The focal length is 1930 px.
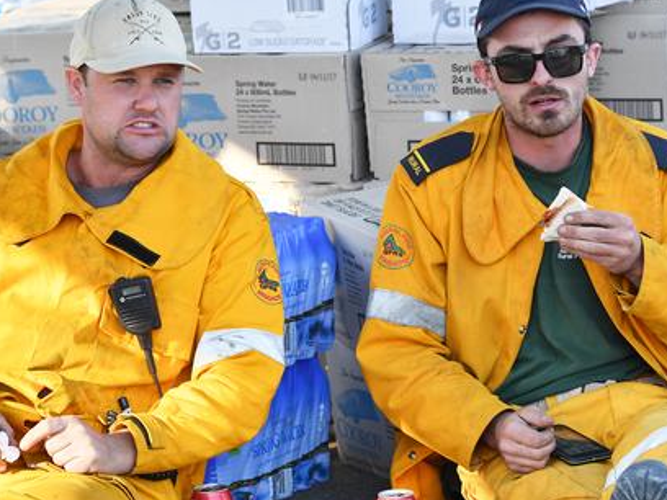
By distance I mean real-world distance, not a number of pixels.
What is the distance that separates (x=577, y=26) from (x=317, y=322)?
130 cm

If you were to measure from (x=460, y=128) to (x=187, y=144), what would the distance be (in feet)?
2.47

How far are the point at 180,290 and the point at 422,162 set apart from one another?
2.46ft

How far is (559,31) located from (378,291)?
2.82 ft

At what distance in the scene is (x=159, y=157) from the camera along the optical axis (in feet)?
17.1

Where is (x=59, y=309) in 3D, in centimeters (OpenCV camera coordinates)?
(-73, 16, 512)

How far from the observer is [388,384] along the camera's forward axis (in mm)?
5177

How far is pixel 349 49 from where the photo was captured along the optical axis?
6.35 m

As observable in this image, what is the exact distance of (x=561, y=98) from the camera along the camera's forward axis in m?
5.02

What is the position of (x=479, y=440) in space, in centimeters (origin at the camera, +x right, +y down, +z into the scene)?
(38, 50, 503)

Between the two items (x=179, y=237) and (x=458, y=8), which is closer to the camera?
(x=179, y=237)

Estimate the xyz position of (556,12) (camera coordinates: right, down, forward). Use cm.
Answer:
(58, -62, 502)

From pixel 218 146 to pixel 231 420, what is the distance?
174 cm

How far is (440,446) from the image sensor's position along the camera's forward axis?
16.6 feet

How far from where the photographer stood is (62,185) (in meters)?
5.20

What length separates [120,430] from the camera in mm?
4984

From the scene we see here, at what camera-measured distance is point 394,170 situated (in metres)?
5.80

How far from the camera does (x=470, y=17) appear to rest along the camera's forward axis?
248 inches

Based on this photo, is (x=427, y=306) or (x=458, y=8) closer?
(x=427, y=306)

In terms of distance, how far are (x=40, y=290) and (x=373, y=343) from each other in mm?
910
